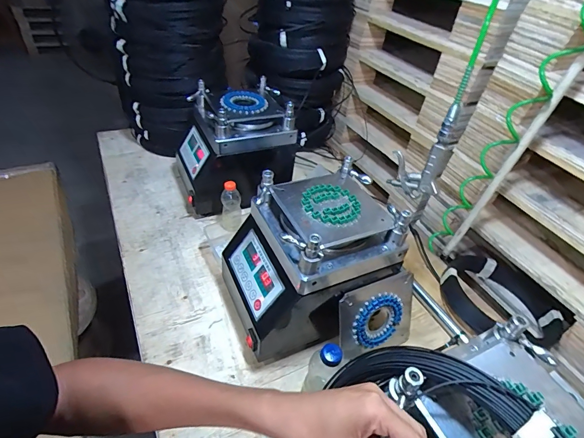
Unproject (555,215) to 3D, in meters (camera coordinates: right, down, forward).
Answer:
(0.576, -0.008, 0.752)

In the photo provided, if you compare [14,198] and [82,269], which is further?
[82,269]

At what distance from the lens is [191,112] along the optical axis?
1016mm

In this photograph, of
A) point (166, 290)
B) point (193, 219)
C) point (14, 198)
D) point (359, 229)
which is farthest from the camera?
point (14, 198)

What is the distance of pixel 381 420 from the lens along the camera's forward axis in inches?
11.36

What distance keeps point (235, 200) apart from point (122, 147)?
557 mm

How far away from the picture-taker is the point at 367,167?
4.144 feet

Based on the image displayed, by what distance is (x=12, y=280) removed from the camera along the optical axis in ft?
3.110

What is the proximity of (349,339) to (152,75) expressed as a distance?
856 millimetres

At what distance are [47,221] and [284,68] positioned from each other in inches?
34.88

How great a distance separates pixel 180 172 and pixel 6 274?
0.555 m

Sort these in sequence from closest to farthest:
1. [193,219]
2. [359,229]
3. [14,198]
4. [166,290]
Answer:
[359,229] → [166,290] → [193,219] → [14,198]

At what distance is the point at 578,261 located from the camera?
834 mm

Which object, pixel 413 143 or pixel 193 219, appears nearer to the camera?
pixel 193 219

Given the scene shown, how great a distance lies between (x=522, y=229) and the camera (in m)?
0.924

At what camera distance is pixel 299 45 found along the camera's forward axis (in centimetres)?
107.8

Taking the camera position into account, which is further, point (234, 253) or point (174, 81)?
point (174, 81)

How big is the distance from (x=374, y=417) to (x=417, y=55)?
1361 mm

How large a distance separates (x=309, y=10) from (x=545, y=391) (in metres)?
1.058

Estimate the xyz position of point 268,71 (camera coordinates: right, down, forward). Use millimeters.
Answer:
(-77, -486, 1132)

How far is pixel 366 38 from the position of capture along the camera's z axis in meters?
1.183

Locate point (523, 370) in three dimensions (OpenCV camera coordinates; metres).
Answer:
(0.275, 0.180, 0.409)

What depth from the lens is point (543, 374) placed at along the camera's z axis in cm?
40.7
